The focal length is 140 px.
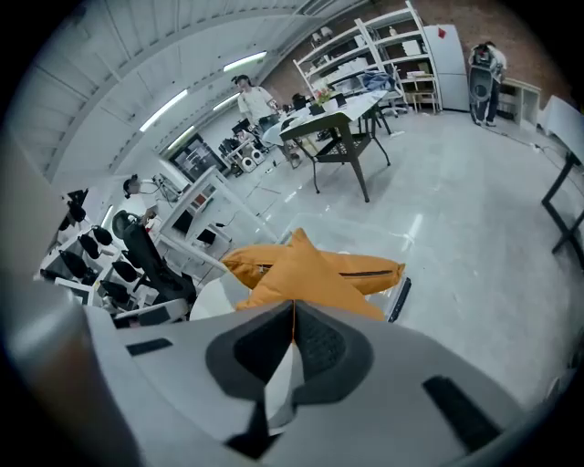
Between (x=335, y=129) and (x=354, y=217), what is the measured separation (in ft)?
3.07

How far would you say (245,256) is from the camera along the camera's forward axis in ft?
0.99

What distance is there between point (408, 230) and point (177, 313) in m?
1.61

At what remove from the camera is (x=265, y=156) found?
3.92 metres

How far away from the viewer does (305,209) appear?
1.32 m

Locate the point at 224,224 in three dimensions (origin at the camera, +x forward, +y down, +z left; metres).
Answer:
(2.224, -0.144, 1.246)

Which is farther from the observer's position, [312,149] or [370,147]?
[312,149]

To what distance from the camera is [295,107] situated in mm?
2700

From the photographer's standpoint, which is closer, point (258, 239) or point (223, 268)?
point (223, 268)

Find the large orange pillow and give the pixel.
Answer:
(252, 264)

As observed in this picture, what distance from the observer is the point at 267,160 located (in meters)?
3.41

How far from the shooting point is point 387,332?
2.14 inches

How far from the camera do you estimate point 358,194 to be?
108.2 centimetres

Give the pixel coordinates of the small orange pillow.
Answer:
(306, 269)

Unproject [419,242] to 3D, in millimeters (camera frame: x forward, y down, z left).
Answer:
(624, 51, -696)

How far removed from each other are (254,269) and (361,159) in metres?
1.65

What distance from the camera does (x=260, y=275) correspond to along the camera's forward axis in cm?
29.1

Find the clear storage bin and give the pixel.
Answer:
[400, 298]

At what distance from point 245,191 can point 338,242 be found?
8.547 feet

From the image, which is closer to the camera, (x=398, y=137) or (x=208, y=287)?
(x=208, y=287)
